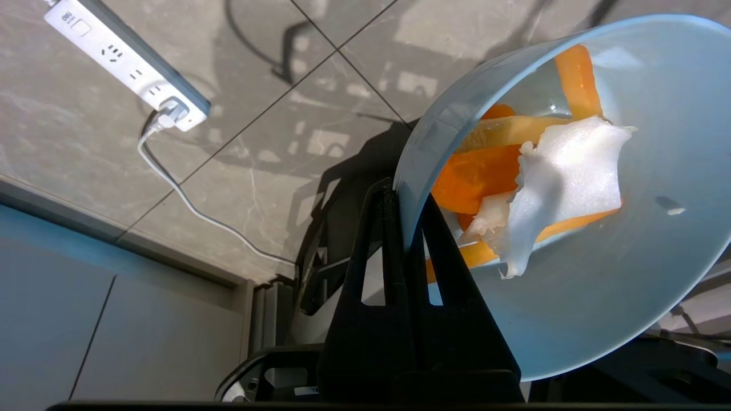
Prompt: Next: the surface at [68, 73] or the surface at [167, 374], which is closer to the camera?
A. the surface at [167, 374] B. the surface at [68, 73]
Response: B. the surface at [68, 73]

Prompt: Is the separation between the surface at [300, 177] and the camera under 13 inches?
A. Yes B. No
Response: B. No

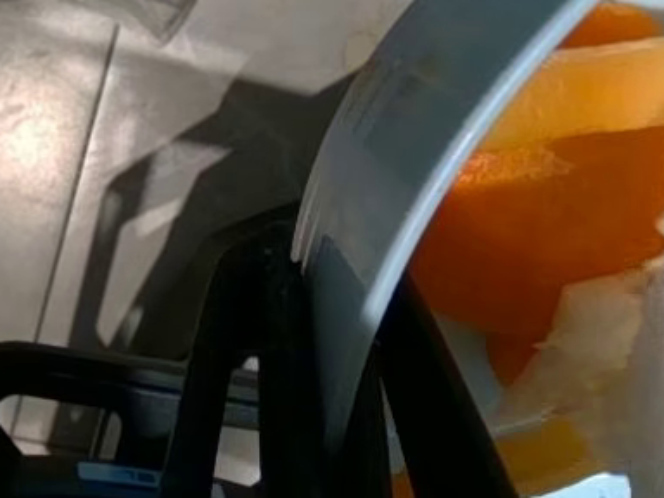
Prompt: Is the separation between the surface at [47, 178] and the camera under 70 inches?
A. No B. Yes
Response: B. Yes

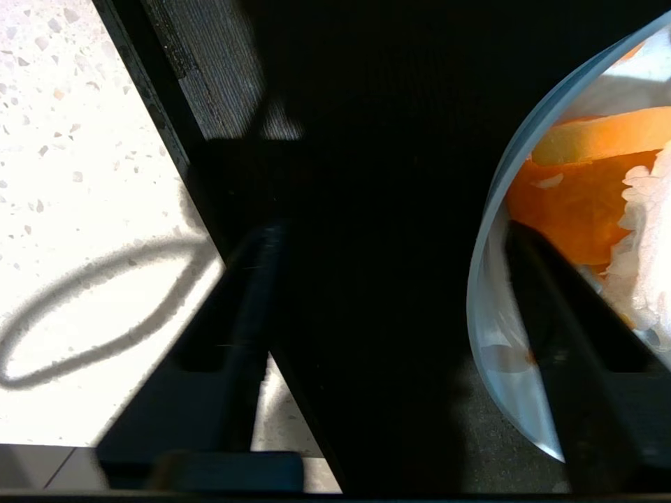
Prompt: Is the separation between the surface at [497, 122] and the camera under 9.5 inches?
A. Yes B. No
Response: A. Yes

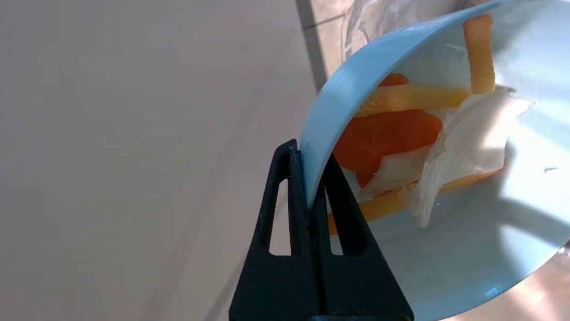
Prompt: Is the separation between the surface at [195, 12] and the camera under 14 inches?
A. No B. Yes
Response: B. Yes

